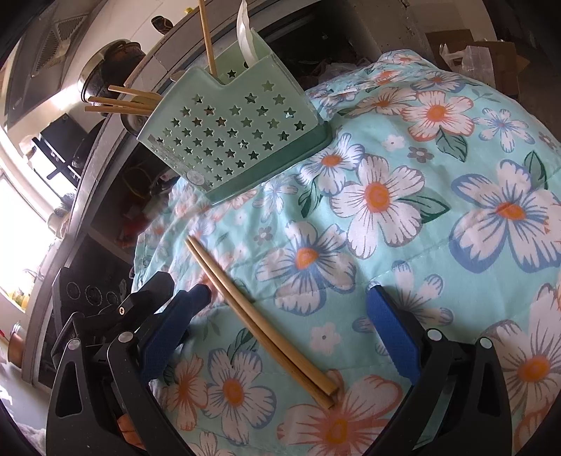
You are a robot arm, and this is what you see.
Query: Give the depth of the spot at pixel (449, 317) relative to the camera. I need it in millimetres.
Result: 67 mm.
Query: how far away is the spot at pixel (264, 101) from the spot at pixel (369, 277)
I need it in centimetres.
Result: 16.3 cm.
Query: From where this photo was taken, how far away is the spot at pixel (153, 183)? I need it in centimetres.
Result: 108.4 cm.
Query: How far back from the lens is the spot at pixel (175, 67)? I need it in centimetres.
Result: 29.6 cm.
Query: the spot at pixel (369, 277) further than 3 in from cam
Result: Yes.
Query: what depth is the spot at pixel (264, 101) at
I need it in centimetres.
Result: 16.6 cm.
